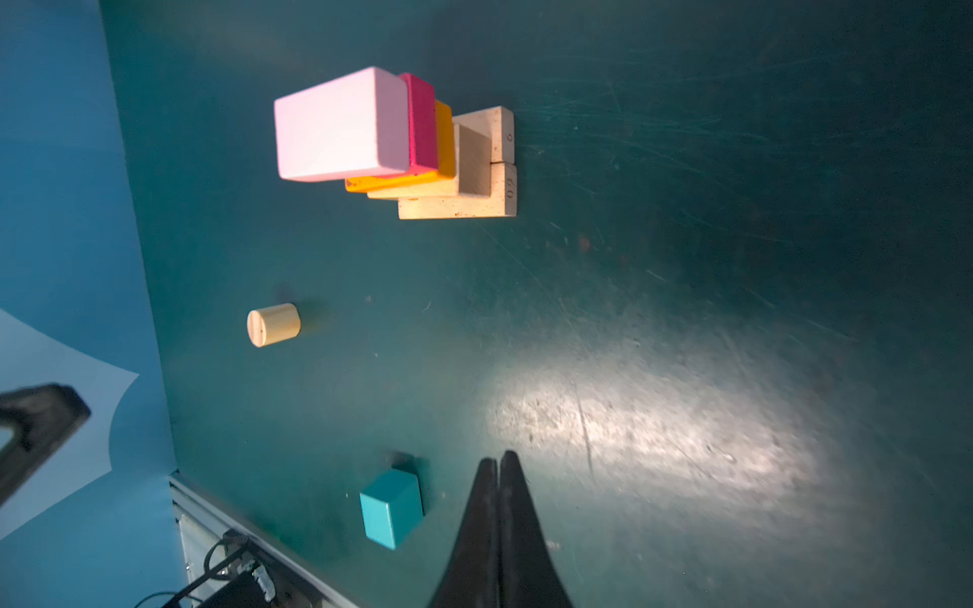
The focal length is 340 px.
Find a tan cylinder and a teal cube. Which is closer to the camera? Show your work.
Tan cylinder: pixel (275, 321), depth ≈ 28.9 cm
Teal cube: pixel (390, 499), depth ≈ 23.1 cm
Depths: 23.1 < 28.9
Closer to the camera: teal cube
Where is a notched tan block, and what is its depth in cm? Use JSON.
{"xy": [478, 207], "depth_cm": 18.0}
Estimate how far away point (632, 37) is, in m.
0.148
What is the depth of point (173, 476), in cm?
54.5
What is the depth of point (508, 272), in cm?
19.3
